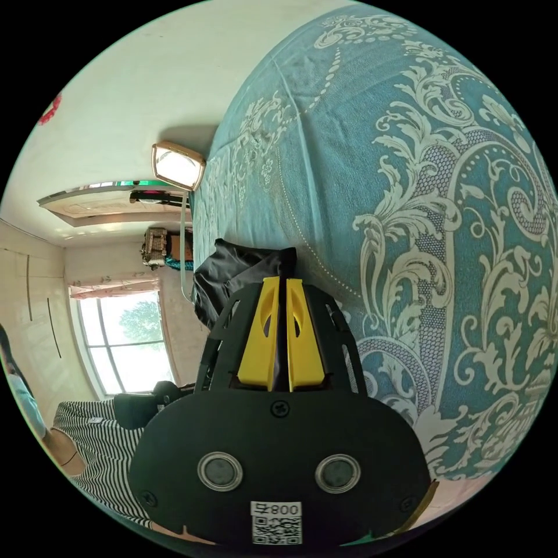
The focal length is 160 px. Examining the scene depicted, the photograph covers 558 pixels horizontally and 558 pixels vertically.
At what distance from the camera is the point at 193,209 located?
4.147 ft

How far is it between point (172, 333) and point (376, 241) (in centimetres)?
423.2

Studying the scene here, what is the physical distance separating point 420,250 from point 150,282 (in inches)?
156.35

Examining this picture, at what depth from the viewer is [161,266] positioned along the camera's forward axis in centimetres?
286.4

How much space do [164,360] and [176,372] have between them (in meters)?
0.420

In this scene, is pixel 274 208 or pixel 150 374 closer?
pixel 274 208

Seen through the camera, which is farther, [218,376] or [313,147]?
[313,147]

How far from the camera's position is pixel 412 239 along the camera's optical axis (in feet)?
0.352

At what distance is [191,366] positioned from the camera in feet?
11.421

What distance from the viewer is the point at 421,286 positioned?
10.5cm

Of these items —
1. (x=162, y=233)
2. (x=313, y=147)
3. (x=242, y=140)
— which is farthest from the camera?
(x=162, y=233)

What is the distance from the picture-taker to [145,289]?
9.140 feet

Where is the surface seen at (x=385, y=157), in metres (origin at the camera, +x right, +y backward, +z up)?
(0.107, -0.110, 0.126)

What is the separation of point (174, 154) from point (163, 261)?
2.241 meters

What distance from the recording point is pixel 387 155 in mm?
108

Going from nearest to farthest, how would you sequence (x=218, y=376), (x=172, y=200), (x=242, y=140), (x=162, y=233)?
(x=218, y=376) < (x=242, y=140) < (x=172, y=200) < (x=162, y=233)

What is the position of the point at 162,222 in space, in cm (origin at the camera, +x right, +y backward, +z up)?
(-189.0, -214.0, 99.9)

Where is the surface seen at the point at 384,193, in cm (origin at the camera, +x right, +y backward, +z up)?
(10.2, -12.2, 8.7)

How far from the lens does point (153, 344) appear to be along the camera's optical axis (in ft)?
10.158

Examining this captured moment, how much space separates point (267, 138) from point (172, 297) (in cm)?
382.2

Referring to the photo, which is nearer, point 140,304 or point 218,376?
point 218,376

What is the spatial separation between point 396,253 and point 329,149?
0.532 ft

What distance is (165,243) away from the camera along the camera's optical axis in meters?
2.359
